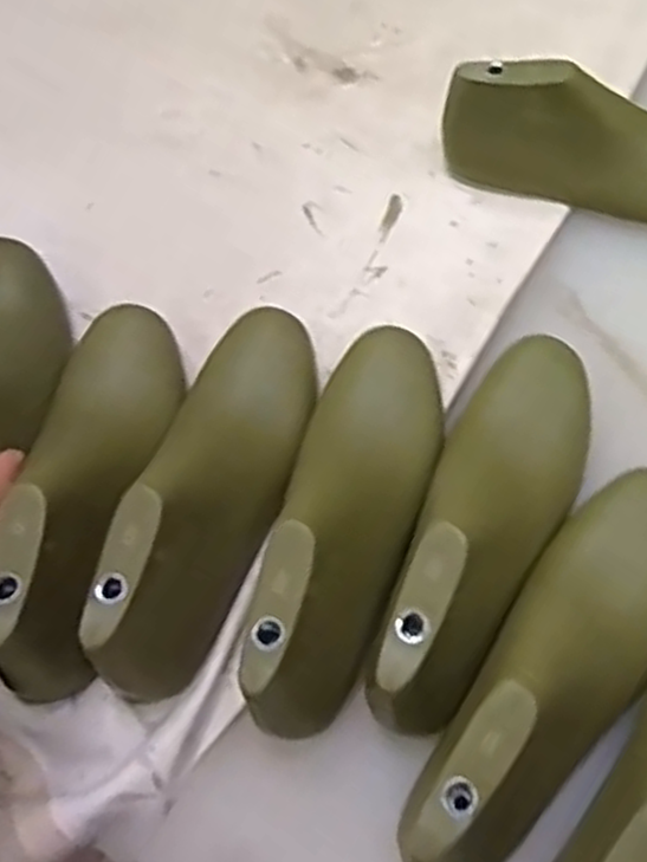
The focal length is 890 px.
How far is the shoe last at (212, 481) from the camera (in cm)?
51.8
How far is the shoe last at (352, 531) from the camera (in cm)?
50.2
